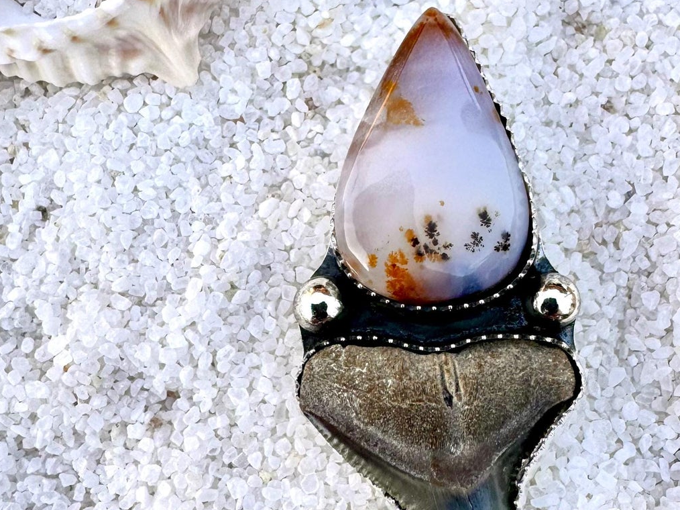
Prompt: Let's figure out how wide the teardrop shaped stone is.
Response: 1.7 cm

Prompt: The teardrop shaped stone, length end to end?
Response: 2.7 cm

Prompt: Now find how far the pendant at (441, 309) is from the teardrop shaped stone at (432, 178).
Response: 1.2 cm

